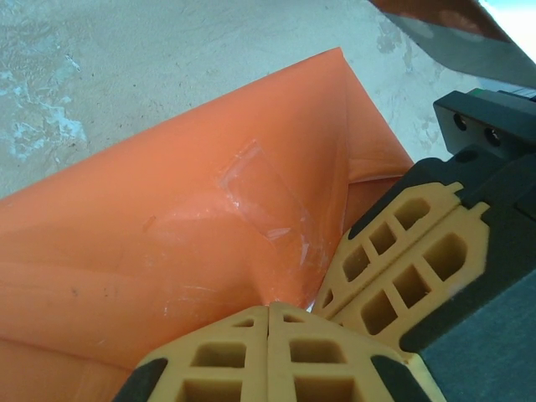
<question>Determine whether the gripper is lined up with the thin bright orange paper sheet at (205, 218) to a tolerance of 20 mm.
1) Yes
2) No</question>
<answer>2)</answer>
